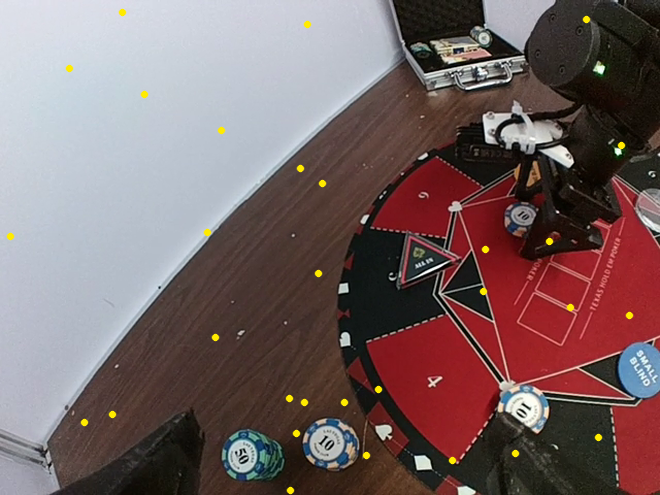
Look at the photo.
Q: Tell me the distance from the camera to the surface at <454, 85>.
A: 544 mm
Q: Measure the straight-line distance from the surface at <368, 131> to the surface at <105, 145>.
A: 388 mm
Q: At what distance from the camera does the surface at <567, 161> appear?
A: 221 mm
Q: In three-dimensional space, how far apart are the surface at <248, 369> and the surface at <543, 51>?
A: 369 mm
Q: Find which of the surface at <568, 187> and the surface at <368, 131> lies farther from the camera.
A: the surface at <368, 131>
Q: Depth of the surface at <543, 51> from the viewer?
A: 164 mm
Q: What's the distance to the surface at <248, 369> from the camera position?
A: 334 mm
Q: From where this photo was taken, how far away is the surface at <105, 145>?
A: 361 mm
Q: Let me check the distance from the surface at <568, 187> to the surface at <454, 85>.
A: 419 mm
